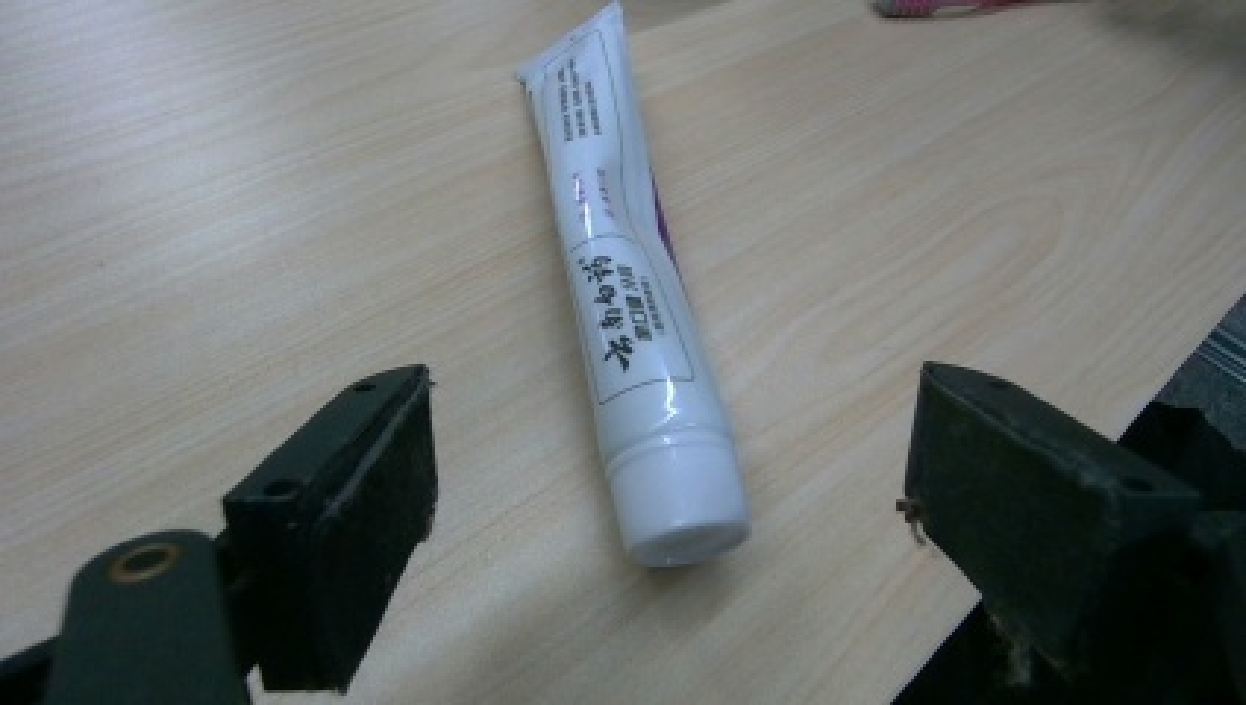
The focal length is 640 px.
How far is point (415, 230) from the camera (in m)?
0.20
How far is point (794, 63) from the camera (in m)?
0.27
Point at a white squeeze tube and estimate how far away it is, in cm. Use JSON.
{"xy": [662, 430], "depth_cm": 13.2}
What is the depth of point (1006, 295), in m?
0.20
